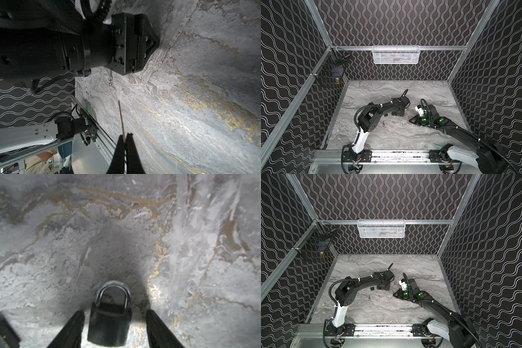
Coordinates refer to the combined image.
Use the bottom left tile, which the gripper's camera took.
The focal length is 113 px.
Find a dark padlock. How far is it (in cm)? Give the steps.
Location: (109, 327)
Opposite edges: (90, 310), (131, 316)
Size in pixels = √((131 − 90)² + (316 − 310)²) = 41 px
Physical size ≈ 3.2 cm
Distance = focal length × physical size ÷ size in pixels = 113 × 3.2 ÷ 41 = 8.8 cm
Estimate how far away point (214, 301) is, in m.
0.092
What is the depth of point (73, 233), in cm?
8.2
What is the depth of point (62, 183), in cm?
7.5
